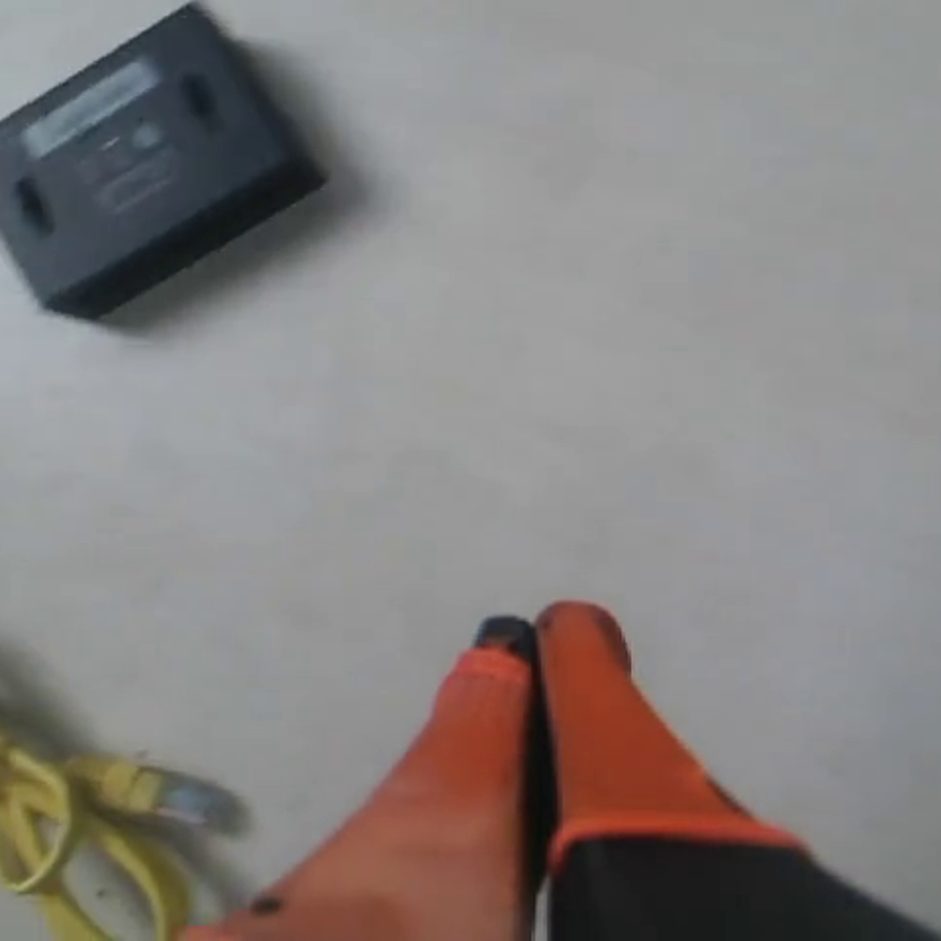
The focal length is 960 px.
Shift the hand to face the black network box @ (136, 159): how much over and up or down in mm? Left 103 mm, up 51 mm
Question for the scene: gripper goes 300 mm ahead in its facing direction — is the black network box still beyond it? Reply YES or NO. NO
